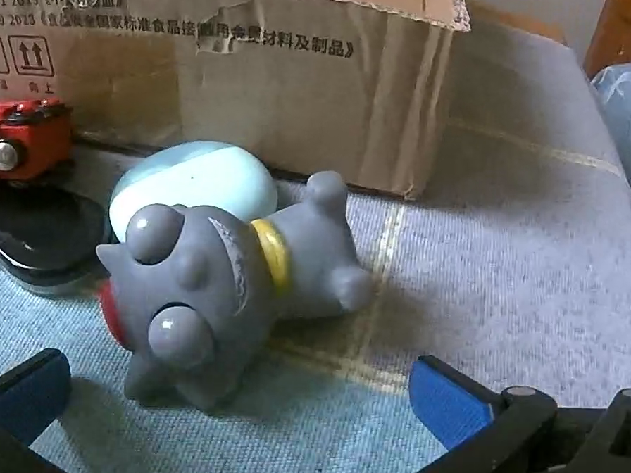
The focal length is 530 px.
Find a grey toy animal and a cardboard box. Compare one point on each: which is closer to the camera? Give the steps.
Grey toy animal: pixel (194, 294), depth ≈ 12.8 cm
Cardboard box: pixel (331, 78), depth ≈ 16.9 cm
Comparison: 12.8 < 16.9
Closer: grey toy animal
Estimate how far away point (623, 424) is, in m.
0.068
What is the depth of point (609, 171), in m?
0.226
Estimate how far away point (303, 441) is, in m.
0.138
